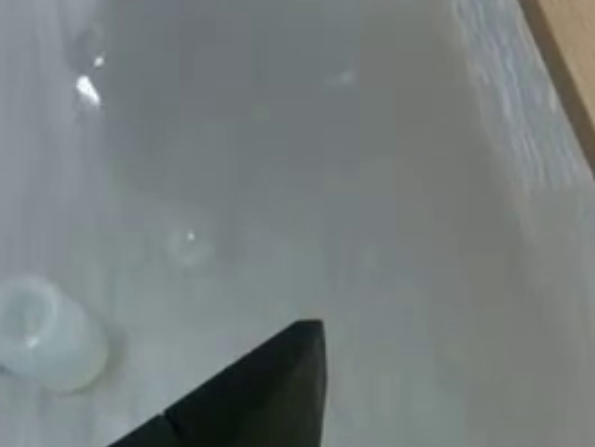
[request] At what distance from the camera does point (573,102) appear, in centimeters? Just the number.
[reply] 20.4
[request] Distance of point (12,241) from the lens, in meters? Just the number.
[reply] 0.347
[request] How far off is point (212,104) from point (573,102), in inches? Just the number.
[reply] 8.3
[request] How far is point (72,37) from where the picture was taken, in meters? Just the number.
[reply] 0.394
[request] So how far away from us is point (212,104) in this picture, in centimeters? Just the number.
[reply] 37.6
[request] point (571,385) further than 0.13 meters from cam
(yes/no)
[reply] yes
